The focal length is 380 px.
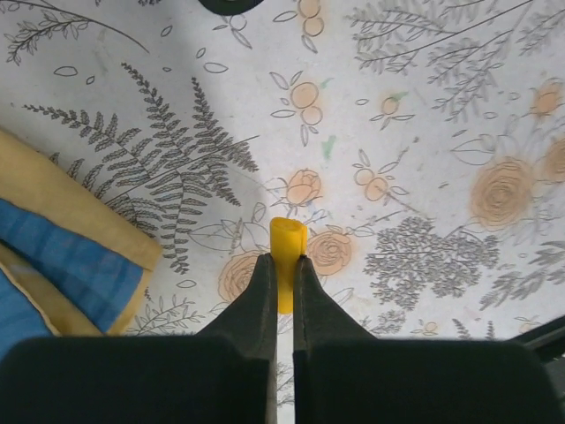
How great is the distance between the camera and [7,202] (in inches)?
6.15

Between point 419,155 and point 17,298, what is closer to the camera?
point 17,298

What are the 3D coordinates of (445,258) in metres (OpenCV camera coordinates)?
(0.096, 0.027, 0.219)

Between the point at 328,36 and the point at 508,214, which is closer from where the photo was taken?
the point at 328,36

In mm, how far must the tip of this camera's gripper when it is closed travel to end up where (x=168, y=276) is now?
76

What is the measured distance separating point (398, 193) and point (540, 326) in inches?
6.10

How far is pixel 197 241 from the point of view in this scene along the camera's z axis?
189mm

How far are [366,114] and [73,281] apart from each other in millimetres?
158

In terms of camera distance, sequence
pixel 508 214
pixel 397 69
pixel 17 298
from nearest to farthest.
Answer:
pixel 17 298
pixel 397 69
pixel 508 214

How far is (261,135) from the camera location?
0.178 meters

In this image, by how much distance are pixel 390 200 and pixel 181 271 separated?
115 mm

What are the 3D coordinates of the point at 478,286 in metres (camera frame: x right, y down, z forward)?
(0.122, 0.046, 0.230)

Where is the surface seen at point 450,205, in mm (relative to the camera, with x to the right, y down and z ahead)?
(94, -4, 208)

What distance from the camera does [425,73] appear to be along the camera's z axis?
0.594 feet

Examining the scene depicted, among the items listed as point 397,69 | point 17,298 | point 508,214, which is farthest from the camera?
point 508,214

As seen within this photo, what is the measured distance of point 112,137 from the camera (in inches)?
6.57

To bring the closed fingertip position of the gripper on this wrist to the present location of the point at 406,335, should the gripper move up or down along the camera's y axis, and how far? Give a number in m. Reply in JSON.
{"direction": "down", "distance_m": 0.057}

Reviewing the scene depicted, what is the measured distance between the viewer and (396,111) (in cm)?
18.5

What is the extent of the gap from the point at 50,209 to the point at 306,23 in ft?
0.442

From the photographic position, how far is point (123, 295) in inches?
6.97

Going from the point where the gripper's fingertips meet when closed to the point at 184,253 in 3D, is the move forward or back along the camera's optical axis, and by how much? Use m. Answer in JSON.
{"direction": "forward", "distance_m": 0.041}

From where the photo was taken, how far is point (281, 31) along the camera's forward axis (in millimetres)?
164

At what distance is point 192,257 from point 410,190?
0.119 metres

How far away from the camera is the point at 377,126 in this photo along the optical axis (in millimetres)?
186

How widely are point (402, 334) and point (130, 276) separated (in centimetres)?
16.2

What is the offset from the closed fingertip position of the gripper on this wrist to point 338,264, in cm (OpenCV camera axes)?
(2.8, 0.9, 5.9)

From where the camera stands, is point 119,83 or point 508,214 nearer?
point 119,83
